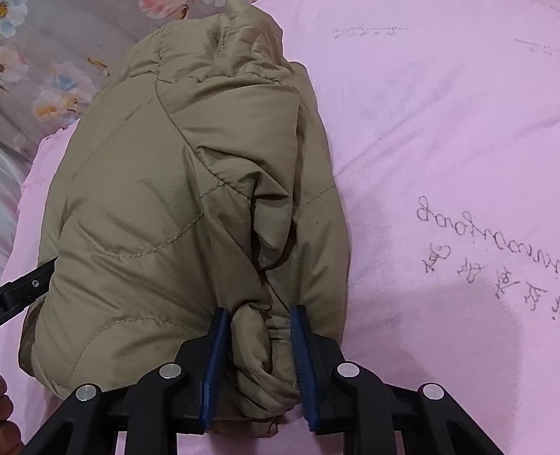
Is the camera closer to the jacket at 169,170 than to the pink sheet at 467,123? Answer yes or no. Yes.
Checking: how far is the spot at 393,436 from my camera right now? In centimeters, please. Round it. Roughly 5 cm.
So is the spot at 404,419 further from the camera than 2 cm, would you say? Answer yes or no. Yes.
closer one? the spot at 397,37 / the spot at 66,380 The spot at 66,380.
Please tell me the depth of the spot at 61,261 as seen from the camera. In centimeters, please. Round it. Roughly 11 cm.
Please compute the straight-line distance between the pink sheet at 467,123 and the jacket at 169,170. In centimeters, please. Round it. Roughly 17 cm.
